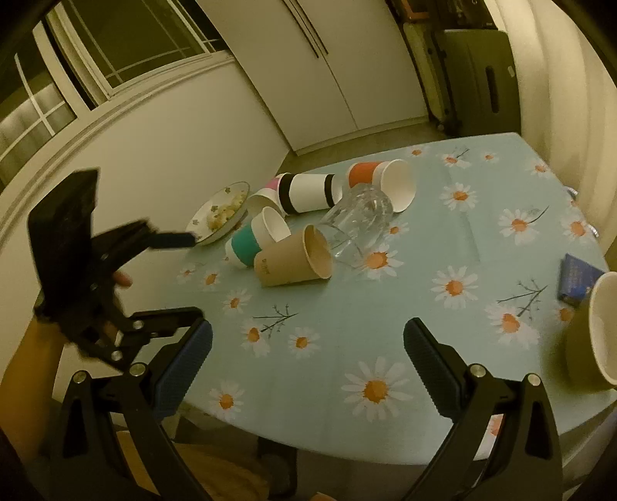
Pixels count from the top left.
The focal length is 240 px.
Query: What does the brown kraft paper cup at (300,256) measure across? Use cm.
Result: Somewhere near 5.7cm.
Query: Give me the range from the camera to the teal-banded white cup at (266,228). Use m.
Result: I'd estimate 0.323m.
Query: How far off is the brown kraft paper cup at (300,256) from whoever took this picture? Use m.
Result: I'd estimate 0.268m.
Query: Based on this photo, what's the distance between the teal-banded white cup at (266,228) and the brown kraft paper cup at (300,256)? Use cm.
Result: 8.3cm or so.
